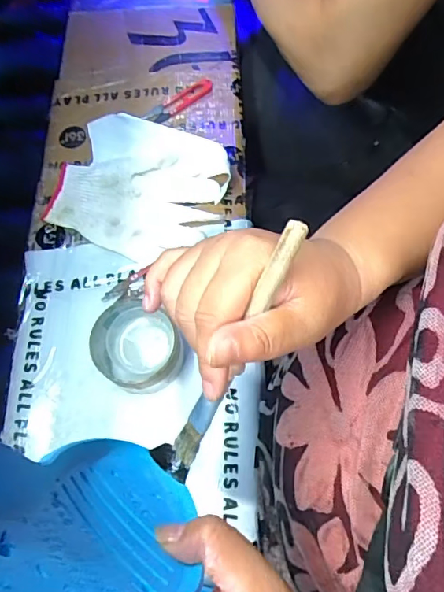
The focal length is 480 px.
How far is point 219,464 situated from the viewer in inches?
18.03

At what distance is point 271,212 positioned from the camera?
1.882 feet

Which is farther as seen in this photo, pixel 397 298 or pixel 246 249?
pixel 397 298

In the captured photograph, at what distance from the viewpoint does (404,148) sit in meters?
0.690

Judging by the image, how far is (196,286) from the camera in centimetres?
25.2

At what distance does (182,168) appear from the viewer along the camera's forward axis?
22.43 inches

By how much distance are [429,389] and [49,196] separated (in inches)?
19.24

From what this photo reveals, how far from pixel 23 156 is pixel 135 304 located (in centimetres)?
33.3

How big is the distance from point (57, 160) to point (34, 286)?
17.0cm

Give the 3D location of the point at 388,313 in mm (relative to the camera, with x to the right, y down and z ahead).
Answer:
(112, 12, 324)

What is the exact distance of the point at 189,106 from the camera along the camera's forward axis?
61.4cm

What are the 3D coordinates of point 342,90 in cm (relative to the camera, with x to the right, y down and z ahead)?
(13.0, -22.1, 51.2)

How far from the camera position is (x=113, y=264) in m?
0.536

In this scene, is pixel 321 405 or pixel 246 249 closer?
pixel 246 249

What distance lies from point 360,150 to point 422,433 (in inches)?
22.61

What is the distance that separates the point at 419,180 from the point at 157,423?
33.0 centimetres

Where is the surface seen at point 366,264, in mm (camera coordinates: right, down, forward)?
(85, -18, 283)

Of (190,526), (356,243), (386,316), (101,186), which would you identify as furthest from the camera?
(101,186)

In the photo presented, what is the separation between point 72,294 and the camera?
1.732ft

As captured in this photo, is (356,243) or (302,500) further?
(302,500)

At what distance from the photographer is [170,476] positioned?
28.8cm

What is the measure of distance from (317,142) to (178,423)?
46.2 centimetres

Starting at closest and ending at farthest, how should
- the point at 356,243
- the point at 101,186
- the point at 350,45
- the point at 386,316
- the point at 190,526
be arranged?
1. the point at 190,526
2. the point at 356,243
3. the point at 386,316
4. the point at 350,45
5. the point at 101,186
